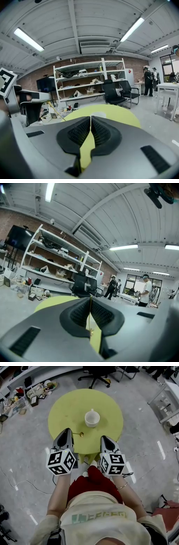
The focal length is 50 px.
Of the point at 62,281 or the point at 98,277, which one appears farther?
the point at 98,277

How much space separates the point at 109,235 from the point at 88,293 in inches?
107.51

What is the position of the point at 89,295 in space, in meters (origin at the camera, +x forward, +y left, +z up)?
(1.666, 0.006, -0.769)

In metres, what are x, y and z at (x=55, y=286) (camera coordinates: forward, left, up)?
(2.003, 1.473, -0.625)

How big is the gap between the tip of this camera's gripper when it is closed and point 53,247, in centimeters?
197.4

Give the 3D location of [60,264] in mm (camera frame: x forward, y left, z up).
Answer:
(2346, 1382, 376)

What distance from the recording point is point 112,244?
270.1 cm

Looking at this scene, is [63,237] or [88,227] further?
[88,227]

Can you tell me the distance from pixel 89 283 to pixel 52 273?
221.0cm

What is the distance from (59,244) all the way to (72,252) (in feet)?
2.35

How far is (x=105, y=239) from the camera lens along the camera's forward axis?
2.47m

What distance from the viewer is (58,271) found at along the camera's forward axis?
6.474 feet

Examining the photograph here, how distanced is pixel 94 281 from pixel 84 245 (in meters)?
2.22

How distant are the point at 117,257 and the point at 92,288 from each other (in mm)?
3317

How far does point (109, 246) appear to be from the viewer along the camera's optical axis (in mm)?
2910

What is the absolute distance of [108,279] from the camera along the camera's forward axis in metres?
5.38

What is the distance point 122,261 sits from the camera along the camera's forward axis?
4163mm

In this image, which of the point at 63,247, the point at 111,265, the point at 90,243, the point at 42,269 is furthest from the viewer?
the point at 111,265

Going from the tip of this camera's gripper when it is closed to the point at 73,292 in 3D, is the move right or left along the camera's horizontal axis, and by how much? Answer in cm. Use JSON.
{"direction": "left", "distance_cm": 49.8}

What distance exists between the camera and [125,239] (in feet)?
6.36

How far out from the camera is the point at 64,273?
2.02 m

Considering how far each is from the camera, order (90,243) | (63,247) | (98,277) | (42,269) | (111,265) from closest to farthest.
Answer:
1. (42,269)
2. (63,247)
3. (90,243)
4. (98,277)
5. (111,265)

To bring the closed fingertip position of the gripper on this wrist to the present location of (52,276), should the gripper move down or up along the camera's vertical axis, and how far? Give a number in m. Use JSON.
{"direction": "down", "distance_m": 0.090}

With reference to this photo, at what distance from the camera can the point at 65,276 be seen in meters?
2.56

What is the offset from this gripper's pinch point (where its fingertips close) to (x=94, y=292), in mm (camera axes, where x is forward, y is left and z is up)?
(2190, -204, -874)

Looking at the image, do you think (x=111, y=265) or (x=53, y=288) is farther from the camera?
(x=111, y=265)

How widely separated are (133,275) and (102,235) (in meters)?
5.90
